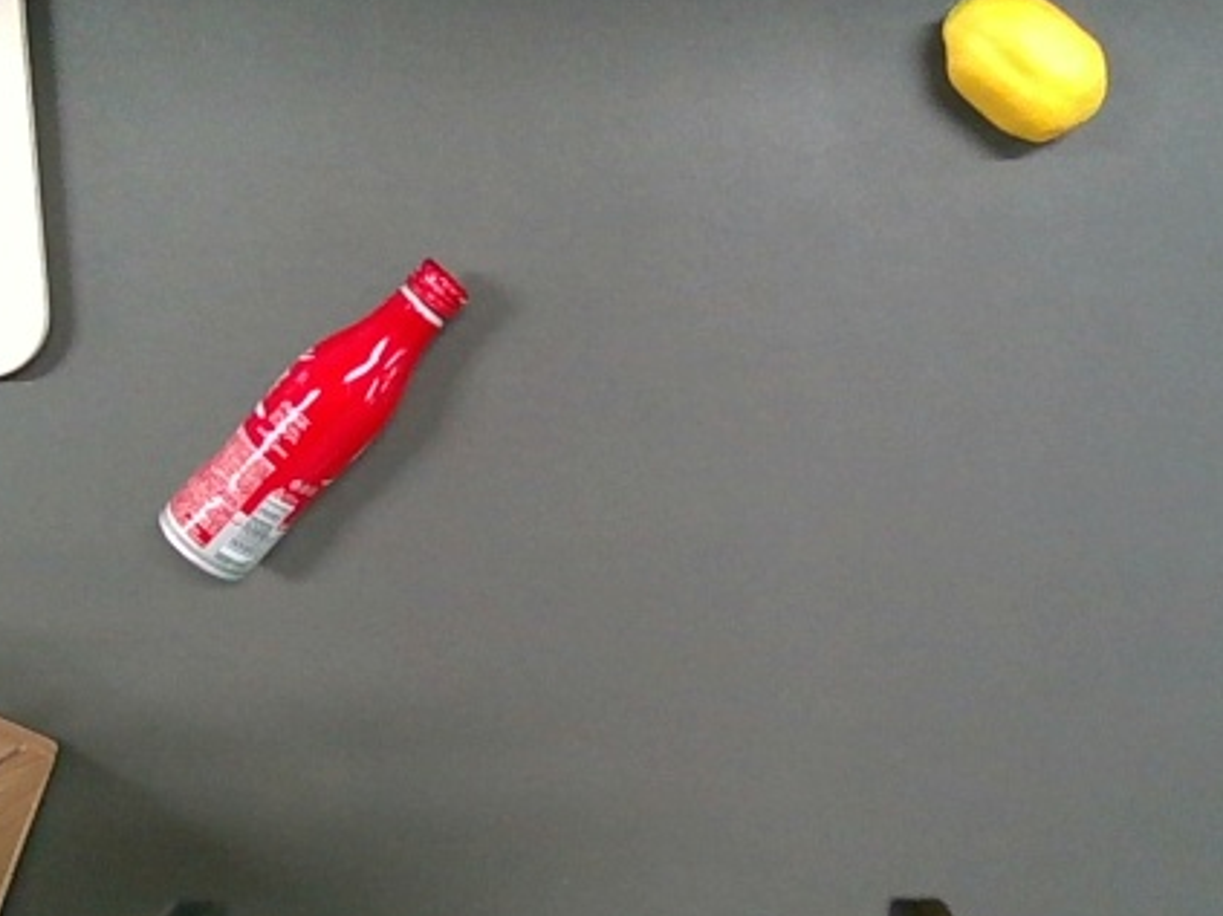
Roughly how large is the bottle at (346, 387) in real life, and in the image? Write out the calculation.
Actual size ≈ 18.3 cm
Opposite edges: (188, 556), (451, 276)
Apparent size = sqrt((451 - 188)^2 + (556 - 276)^2) = 384 px
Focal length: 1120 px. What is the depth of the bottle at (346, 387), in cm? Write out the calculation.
Distance = focal length * actual size / apparent size = 1120 * 18.3 / 384 = 53.4 cm
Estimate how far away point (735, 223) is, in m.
0.57
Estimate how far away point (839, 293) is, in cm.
57.0
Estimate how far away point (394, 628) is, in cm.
59.6
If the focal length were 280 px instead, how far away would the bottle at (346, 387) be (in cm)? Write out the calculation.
Distance = focal length * actual size / apparent size = 280 * 18.3 / 384 = 13.3 cm
